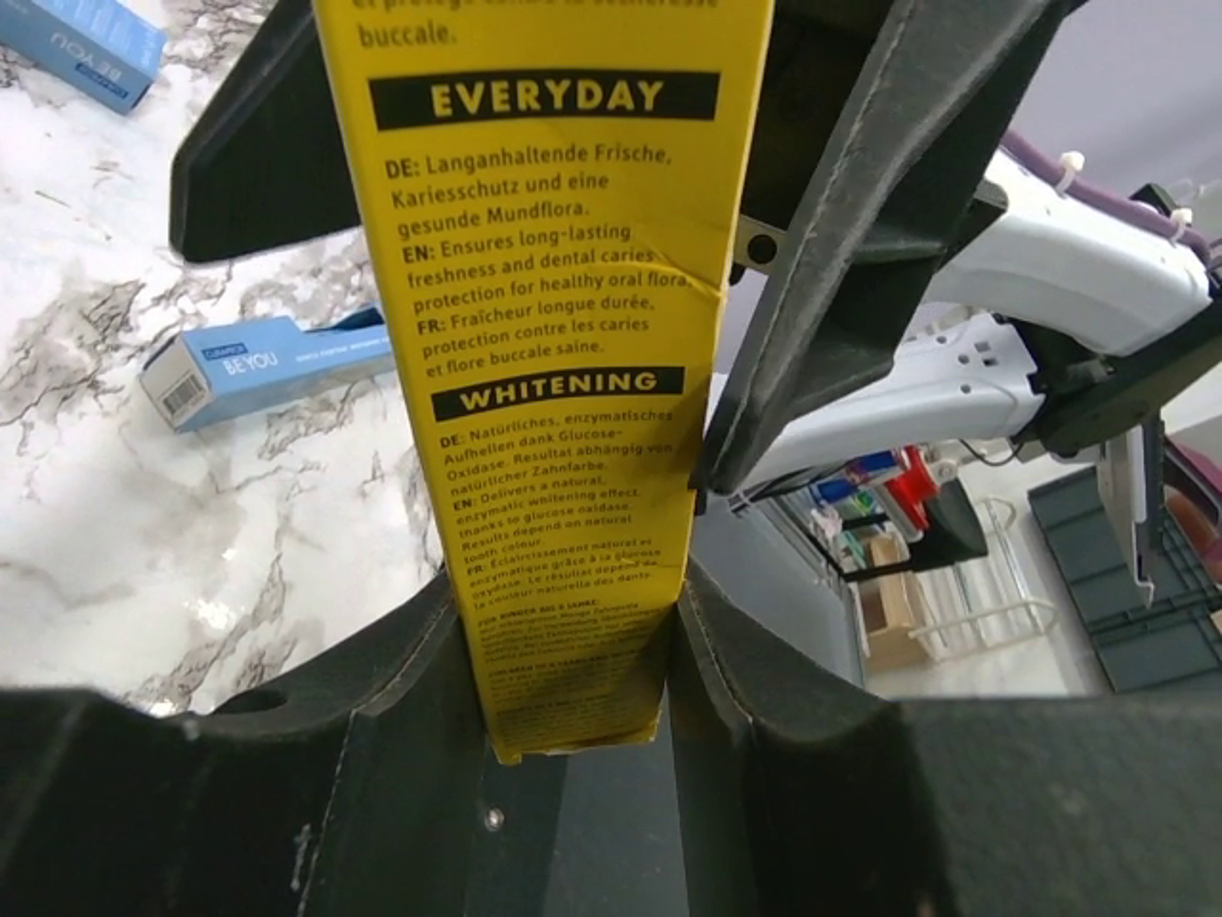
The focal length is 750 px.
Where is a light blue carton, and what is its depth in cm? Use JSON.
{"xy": [231, 371], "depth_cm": 33.1}
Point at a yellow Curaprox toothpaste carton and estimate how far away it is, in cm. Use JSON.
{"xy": [548, 148], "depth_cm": 6.5}
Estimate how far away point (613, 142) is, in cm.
6.5
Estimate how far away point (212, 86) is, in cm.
45.5
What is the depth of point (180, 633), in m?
0.302
